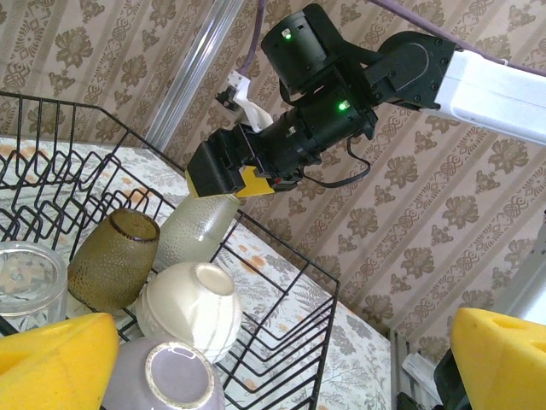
**Would shifting the gripper slightly leftward, as seen by the camera, bring it nearer to the amber cup?
A: no
B: yes**
B

**Suppose a fan blew on the amber cup from the side that faces the centre of the picture. Which way would it get pushed, right or left?
A: right
B: left**
B

